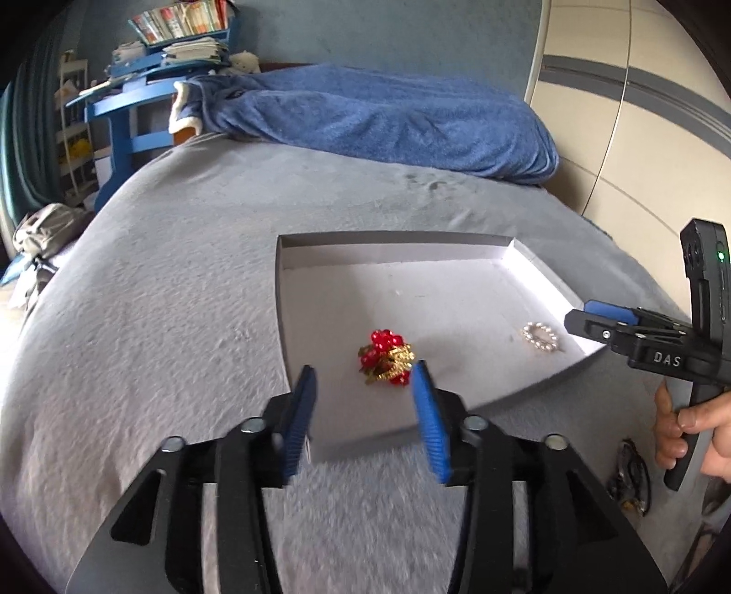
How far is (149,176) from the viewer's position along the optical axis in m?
0.367

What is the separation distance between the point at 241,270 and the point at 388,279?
0.144 m

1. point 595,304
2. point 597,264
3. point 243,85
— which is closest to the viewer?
point 595,304

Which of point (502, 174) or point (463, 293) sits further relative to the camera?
point (502, 174)

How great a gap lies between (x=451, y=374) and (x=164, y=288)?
25.6 cm

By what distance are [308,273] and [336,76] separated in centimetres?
101.4

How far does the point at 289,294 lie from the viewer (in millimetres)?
234

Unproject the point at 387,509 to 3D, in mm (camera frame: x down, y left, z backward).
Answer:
(110, -12, -120)

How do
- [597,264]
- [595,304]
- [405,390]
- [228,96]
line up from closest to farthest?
[405,390] → [595,304] → [597,264] → [228,96]

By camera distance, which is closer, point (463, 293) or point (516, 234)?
point (463, 293)

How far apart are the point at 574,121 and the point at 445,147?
118.6cm

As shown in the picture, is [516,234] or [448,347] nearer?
[448,347]

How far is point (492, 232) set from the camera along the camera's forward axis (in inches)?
17.28

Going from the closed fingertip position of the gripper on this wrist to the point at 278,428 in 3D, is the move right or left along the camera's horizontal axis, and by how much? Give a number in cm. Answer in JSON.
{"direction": "left", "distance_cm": 2.6}

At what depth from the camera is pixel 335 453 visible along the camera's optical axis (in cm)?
12.5

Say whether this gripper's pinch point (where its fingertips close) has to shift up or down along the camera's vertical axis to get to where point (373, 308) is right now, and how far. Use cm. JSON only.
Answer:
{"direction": "up", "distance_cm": 3.0}

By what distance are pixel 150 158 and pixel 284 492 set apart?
6.334 feet

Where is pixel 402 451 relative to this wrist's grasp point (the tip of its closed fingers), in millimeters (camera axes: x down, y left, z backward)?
(53, -22, -17)

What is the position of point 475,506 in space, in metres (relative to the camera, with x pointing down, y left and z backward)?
(0.043, -0.023, -0.045)

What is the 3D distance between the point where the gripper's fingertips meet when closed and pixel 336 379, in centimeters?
5.4

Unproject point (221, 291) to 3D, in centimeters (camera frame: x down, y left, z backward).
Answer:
(-0.9, 12.7, -22.5)

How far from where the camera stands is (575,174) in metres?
1.176

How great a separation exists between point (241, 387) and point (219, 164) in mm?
547

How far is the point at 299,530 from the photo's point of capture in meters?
0.104

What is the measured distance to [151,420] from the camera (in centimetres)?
12.6

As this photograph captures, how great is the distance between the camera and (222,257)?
262 millimetres

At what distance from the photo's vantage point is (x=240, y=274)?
0.247 m
